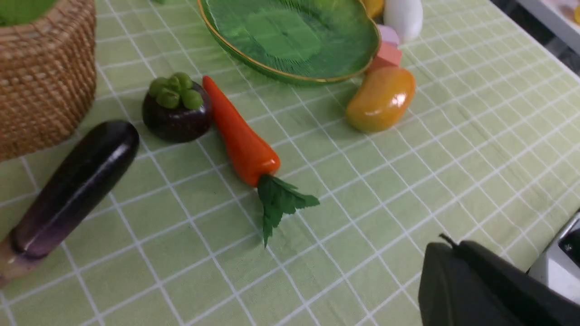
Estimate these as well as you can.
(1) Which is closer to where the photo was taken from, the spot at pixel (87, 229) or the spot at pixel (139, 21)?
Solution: The spot at pixel (87, 229).
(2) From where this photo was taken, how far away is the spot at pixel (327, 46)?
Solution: 23.6 inches.
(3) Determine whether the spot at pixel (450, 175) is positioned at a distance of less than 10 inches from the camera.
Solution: No.
